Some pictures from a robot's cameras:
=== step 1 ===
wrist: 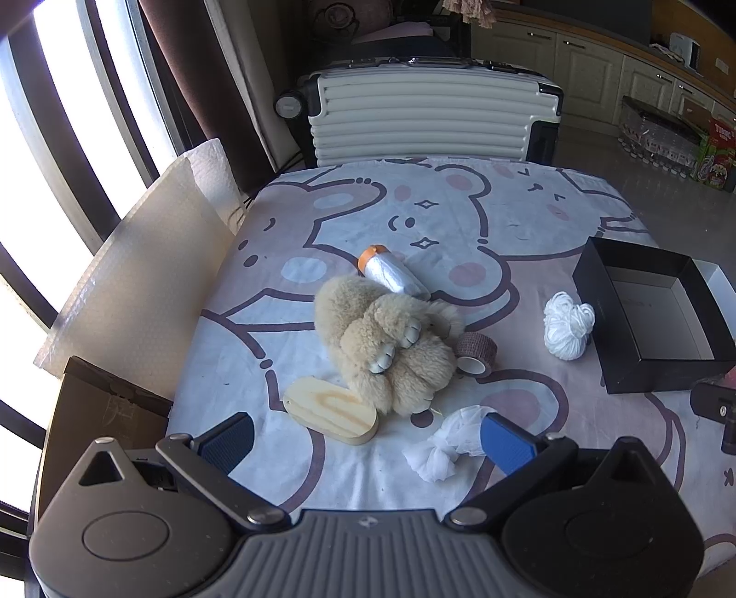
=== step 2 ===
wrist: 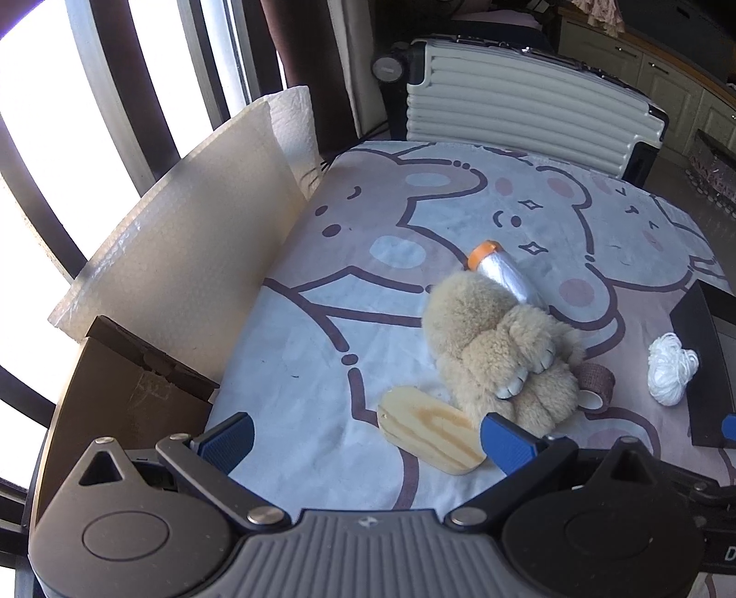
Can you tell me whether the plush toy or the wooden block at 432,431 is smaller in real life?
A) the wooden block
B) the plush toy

A

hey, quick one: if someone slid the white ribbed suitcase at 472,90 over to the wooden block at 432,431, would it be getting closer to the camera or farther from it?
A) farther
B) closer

B

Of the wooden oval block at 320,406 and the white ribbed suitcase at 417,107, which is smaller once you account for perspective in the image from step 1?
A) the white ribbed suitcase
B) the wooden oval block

B

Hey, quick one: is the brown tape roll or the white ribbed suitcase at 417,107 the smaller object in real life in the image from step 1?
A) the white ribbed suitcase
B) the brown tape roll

B

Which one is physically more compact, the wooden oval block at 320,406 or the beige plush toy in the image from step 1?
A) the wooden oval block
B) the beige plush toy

A

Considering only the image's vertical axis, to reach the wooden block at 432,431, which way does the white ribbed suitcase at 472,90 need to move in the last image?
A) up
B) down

B

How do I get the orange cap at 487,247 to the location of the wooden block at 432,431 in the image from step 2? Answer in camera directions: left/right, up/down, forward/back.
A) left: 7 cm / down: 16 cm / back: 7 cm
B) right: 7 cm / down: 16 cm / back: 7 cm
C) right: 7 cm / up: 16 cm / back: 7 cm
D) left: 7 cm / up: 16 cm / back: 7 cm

A

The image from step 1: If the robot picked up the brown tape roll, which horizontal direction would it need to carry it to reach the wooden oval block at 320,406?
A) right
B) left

B

